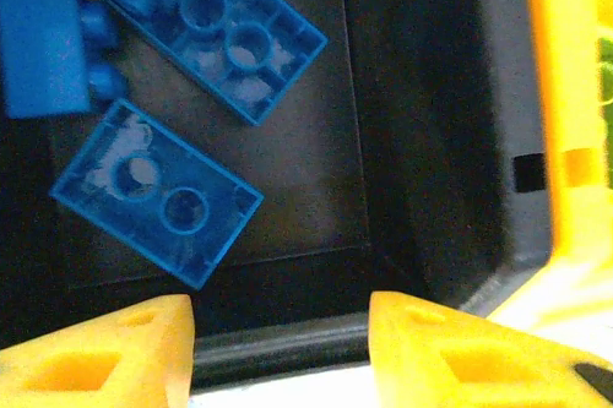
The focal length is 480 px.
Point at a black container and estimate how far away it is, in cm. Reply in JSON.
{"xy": [395, 166], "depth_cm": 13.4}
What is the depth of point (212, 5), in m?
0.136
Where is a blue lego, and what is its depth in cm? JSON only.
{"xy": [136, 180], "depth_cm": 13.2}
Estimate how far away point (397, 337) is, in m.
0.072
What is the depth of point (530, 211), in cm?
8.7
